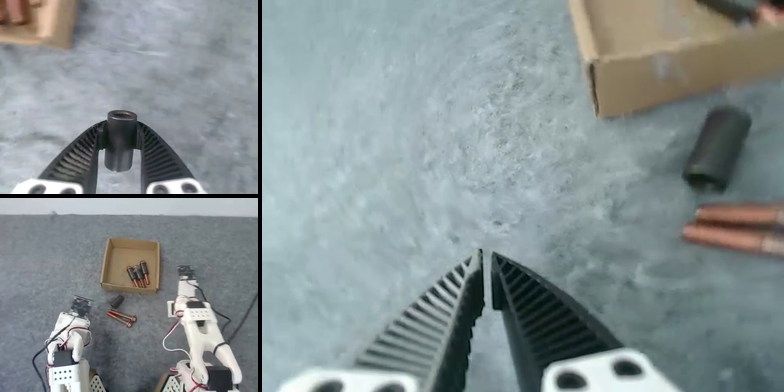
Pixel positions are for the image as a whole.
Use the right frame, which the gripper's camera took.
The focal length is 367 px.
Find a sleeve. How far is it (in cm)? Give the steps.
Position in the image: (716, 148)
Endpoints: (700, 188), (736, 108)
Size in pixels = sqrt((736 - 700)^2 + (188 - 108)^2) = 88 px
Actual size: about 3.6 cm
Distance from the camera = focal length * actual size / size in pixels = 367 * 3.6 / 88 = 15.0 cm
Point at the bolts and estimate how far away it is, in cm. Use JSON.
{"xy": [735, 238], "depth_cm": 13.7}
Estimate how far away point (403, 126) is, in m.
0.224
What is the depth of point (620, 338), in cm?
14.5
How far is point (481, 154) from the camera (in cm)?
19.8
